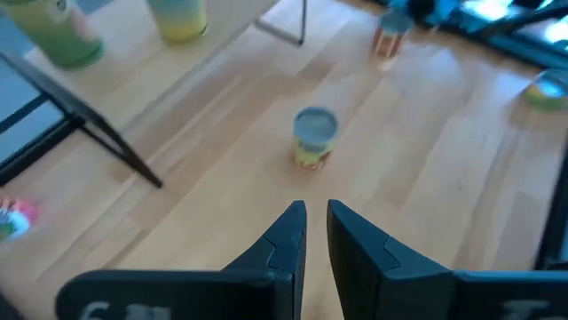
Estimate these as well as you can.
If you guide a person facing the camera toward the green can at x=50, y=20 by clock directions, with 12 straight ahead, is it closer to 3 o'clock or 9 o'clock?

3 o'clock

If an outpainting tool extended the scene outward past the green can at x=50, y=20, away from the yellow-green can at x=316, y=125, which border would grow, left or right?

left

